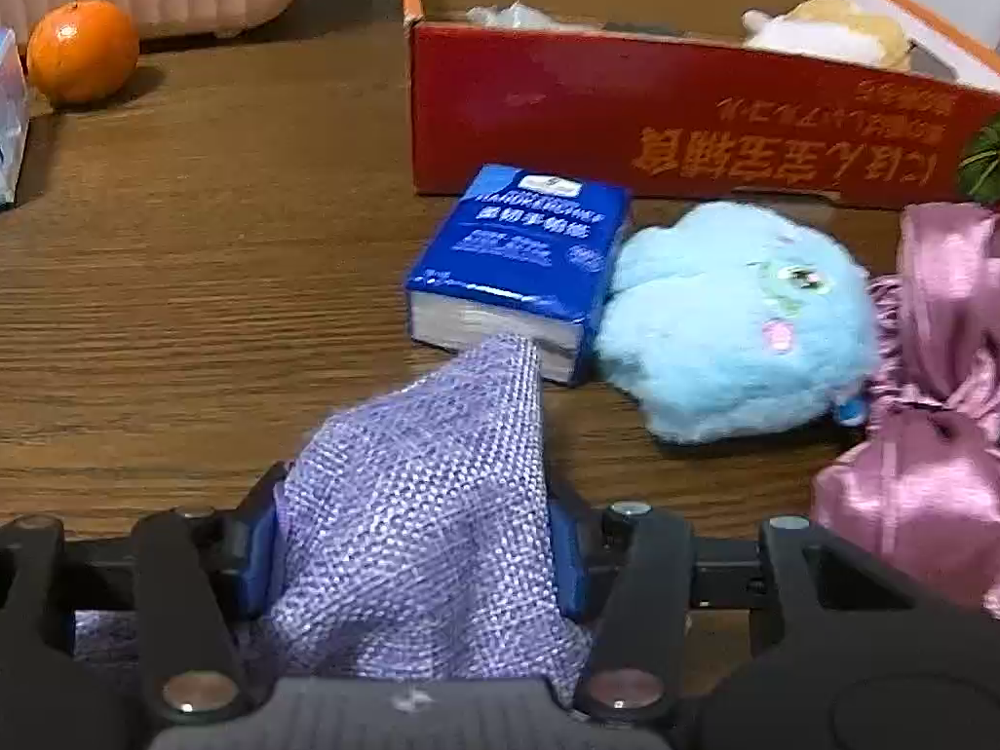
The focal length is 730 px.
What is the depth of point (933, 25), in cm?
34.3
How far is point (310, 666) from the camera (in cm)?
10.6
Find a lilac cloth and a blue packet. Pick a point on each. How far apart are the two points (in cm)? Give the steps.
Lilac cloth: pixel (416, 503), depth ≈ 11.9 cm
Blue packet: pixel (519, 257), depth ≈ 20.8 cm
Difference in the image plane ≈ 5.5 cm
Depth difference = 20.8 - 11.9 = 8.9 cm
Straight-line distance = √(difference in the image plane² + depth difference²) = √(5.5² + 8.9²) = 10.5 cm
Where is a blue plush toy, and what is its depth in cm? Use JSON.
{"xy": [736, 318], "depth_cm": 17.5}
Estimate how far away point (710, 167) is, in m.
0.27
